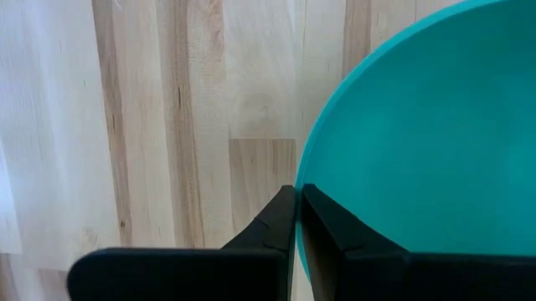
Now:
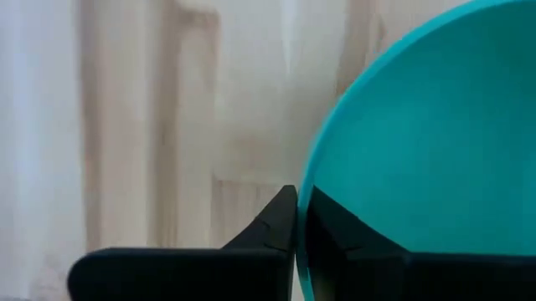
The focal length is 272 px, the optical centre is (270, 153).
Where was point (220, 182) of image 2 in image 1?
[236, 141]
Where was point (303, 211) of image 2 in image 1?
on the gripper
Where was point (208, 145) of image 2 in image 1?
[221, 102]
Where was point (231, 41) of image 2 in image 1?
out of view
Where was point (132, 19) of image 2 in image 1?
out of view
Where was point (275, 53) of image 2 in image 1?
out of view
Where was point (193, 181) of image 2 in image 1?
[209, 140]
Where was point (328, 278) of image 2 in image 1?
on the gripper
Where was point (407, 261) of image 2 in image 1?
on the gripper
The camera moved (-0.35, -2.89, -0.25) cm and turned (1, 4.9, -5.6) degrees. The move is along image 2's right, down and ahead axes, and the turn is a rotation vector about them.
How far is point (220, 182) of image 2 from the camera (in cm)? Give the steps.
Same point in image 1: (236, 141)
Lens distortion: small
Without the rotation = (236, 141) rotated by (-1, -4.9, 5.6) degrees = (213, 141)
Shift in y = 141 - 182 = -41 px
Pixels from centre = 141 - 153 = -12 px
Depth = (focal length × move down - pixels from centre × move ahead) / shift = (272 × (-2.89) - (-12) × (-0.25)) / (-41) = (-786.08 - 3) / (-41) = -789.08 / (-41) = 19.2 cm
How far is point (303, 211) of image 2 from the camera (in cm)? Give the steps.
Same point in image 1: it moves with the camera, so can't triangulate
Estimated depth ≈ 8.9 cm
